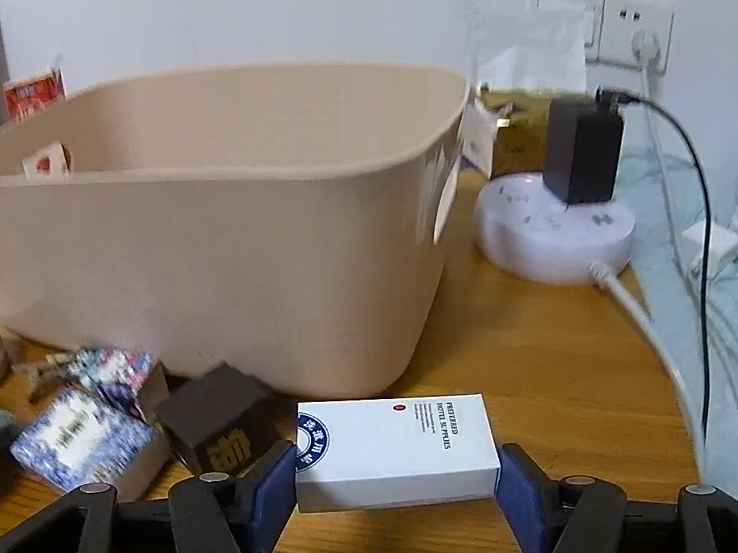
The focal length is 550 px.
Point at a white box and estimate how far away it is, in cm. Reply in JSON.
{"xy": [397, 452], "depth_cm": 13.3}
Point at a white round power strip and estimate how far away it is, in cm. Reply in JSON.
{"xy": [555, 236], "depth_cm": 32.8}
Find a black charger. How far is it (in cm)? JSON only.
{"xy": [585, 148], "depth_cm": 33.5}
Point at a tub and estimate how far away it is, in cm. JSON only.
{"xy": [199, 269], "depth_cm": 20.4}
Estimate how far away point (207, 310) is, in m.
0.22
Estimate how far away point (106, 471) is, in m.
0.20
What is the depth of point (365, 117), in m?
0.35
